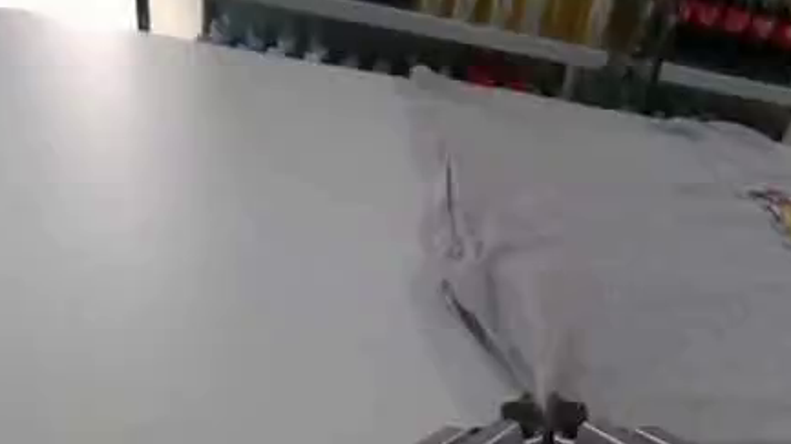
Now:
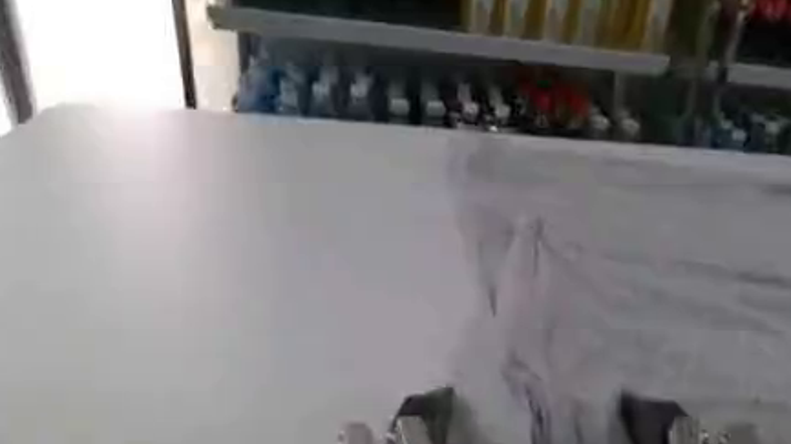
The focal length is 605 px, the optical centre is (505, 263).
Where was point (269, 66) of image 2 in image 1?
[230, 33]
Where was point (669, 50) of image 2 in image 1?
[608, 46]
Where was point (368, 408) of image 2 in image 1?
[201, 224]
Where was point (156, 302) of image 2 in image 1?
[49, 146]
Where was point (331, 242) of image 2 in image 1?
[213, 129]
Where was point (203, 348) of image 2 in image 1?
[80, 176]
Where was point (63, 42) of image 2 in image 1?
out of view
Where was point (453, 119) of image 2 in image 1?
hidden
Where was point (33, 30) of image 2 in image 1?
out of view
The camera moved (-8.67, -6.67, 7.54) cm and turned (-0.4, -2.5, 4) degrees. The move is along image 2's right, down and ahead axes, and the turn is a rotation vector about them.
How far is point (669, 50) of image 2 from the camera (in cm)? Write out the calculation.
Match in image 1: (608, 46)
Lens distortion: small
Corrected for the turn = (608, 46) rotated by (0.4, 2.5, -4) degrees = (620, 32)
Disparity in x = 620 − 669 = -49 px
Pixels from centre = 620 − 505 = 115 px
Depth = (focal length × move right − pixels from centre × move ahead) ÷ disparity = (605 × (-8.67) − 115 × 7.54) ÷ (-49) = (-5245.35 − 867.1) ÷ (-49) = -6112.45 ÷ (-49) = 124.7 cm
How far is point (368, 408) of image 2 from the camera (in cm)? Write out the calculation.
Match in image 1: (201, 224)
Lens distortion: small
Corrected for the turn = (201, 224) rotated by (0.4, 2.5, -4) degrees = (231, 241)
Disparity in y = 241 − 408 = -167 px
Pixels from centre = 241 − 263 = -22 px
Depth = (focal length × move down − pixels from centre × move ahead) ÷ disparity = (605 × (-6.67) − (-22) × 7.54) ÷ (-167) = (-4035.35 − (-165.88)) ÷ (-167) = -3869.47 ÷ (-167) = 23.2 cm
